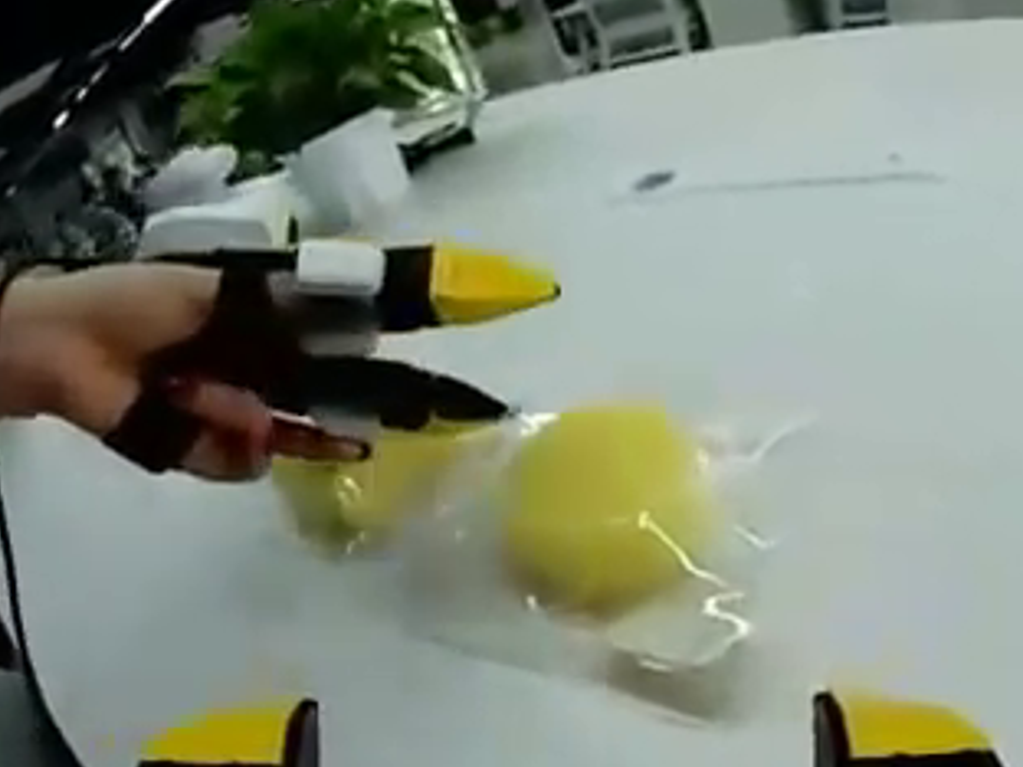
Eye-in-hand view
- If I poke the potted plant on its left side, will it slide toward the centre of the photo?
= yes
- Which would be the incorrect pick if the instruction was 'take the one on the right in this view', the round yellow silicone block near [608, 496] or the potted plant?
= the potted plant
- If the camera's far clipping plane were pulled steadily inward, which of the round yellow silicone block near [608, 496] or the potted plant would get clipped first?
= the potted plant
